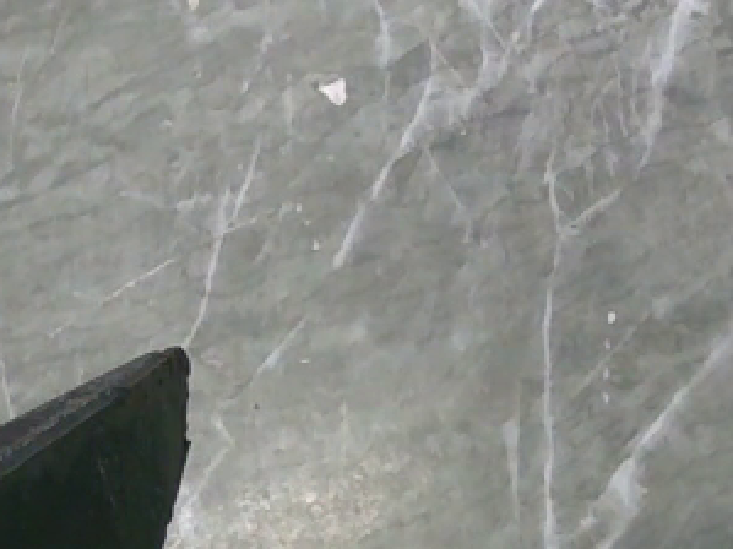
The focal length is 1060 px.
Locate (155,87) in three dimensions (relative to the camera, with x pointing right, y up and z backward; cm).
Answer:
(-7.8, 7.2, -42.0)

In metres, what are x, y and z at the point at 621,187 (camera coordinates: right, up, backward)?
(0.098, 0.033, -0.394)

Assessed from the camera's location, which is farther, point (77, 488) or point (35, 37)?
point (35, 37)

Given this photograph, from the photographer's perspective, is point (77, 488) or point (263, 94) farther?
point (263, 94)

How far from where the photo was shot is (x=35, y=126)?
0.420 m

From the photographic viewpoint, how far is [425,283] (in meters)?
0.391

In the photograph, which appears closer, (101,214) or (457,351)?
(457,351)

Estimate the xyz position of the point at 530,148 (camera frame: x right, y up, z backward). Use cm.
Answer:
(6.4, 4.8, -40.1)

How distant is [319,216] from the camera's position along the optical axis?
401 mm

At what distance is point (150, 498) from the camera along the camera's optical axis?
0.141 metres

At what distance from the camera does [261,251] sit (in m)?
0.399

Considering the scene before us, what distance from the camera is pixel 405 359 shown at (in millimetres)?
384

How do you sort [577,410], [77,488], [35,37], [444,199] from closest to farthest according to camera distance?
[77,488] → [577,410] → [444,199] → [35,37]

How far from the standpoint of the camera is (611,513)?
1.192 feet

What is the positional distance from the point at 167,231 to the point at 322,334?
2.73 inches

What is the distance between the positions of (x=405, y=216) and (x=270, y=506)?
0.114 m

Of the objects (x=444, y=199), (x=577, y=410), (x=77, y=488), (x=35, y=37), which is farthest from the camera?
(x=35, y=37)

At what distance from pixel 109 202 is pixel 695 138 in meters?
0.222

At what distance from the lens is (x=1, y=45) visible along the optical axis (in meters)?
0.430

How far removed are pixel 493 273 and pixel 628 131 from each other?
0.078 m

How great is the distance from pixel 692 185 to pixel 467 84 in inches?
3.76

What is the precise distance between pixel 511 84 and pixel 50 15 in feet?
0.593

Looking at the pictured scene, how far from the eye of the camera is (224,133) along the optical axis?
1.354 ft
